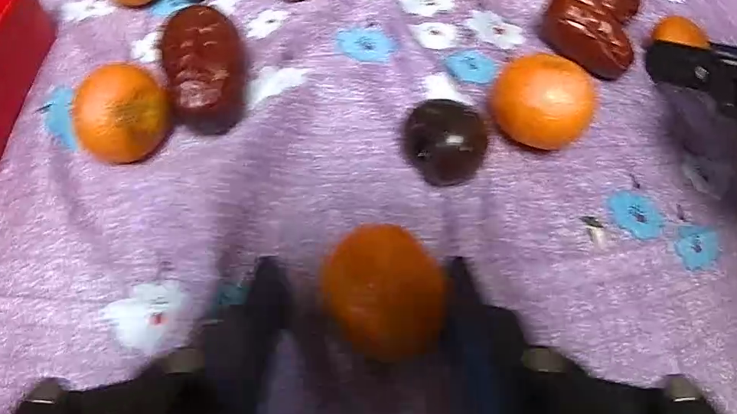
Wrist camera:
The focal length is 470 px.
* **grip width for the dark purple plum (millimeters):** 27
* **line length the wrinkled dark red date at (200, 68) to the bright orange tangerine at (542, 99) (millimeters):** 109
* **the small round orange tangerine at (384, 301) vs the dark purple plum nearer camera:** small round orange tangerine
